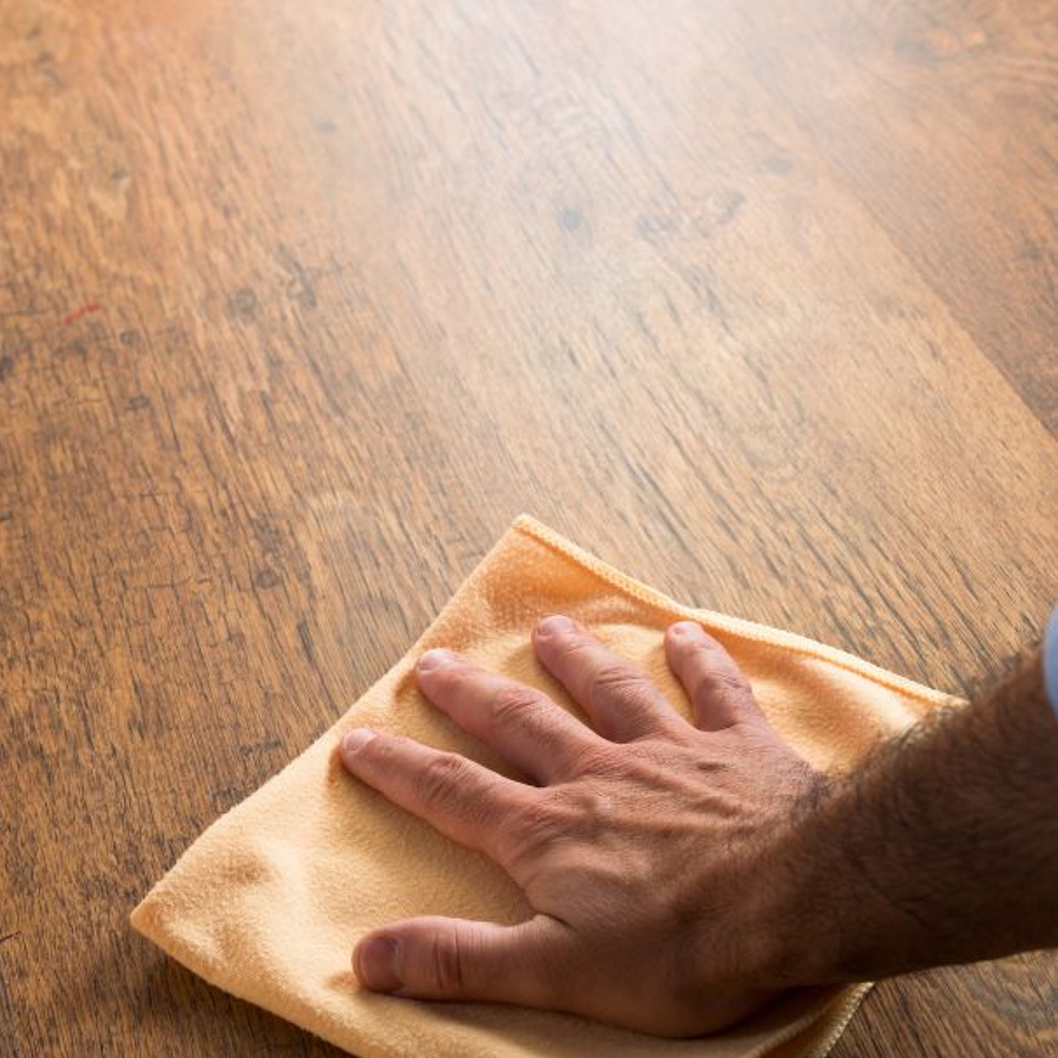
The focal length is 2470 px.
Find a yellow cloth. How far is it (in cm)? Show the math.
Position in the image: (404, 866)
Edges: (166, 950), (948, 699)
Size in the image = sqrt((948 - 166)^2 + (950 - 699)^2) = 821 px
True size ≈ 30.0 cm
Depth = focal length * true size / size in the image = 2470 * 30.0 / 821 = 90.3 cm
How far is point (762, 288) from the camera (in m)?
1.135
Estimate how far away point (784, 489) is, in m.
1.045
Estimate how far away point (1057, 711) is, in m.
0.737
